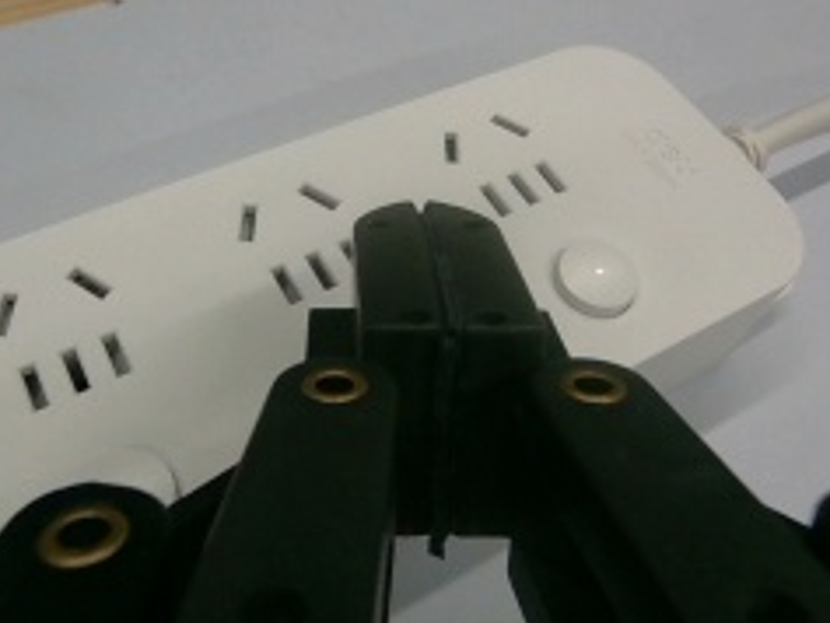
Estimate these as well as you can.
Question: Estimate the distance that separates the round button at pixel [597, 278] and the power strip at pixel [204, 344]. Use centimeters. Round it. Spell it out.
Answer: Seven centimetres.

Question: Estimate the distance between the camera and the round button at pixel [597, 278]. Use centimeters. Round it. Spell it out.
Answer: Thirteen centimetres.

Question: please estimate depth for the power strip at pixel [204, 344]
Use centimeters. Round it. Spell it out.
Answer: Twelve centimetres.

